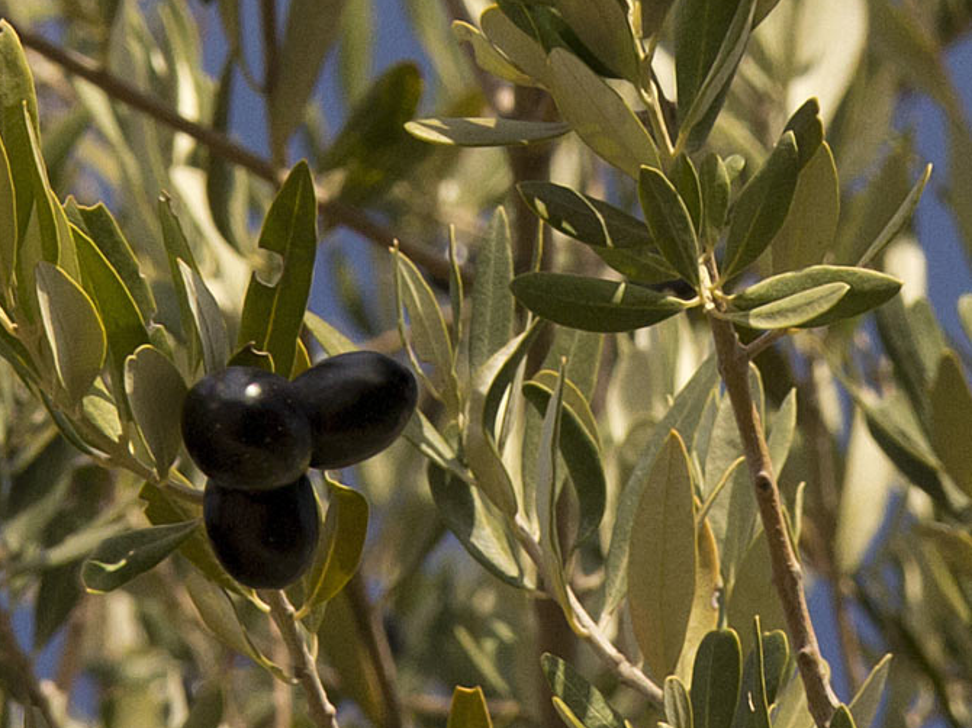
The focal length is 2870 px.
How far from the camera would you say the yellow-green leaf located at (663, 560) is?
Looks like 44.4 centimeters.
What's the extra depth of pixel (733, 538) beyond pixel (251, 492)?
6.7 centimeters behind.
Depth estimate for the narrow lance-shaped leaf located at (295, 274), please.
43.8 centimeters from the camera.
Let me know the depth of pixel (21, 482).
Looks like 59.7 centimeters.
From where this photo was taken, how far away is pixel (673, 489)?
It's 43.9 centimeters away.
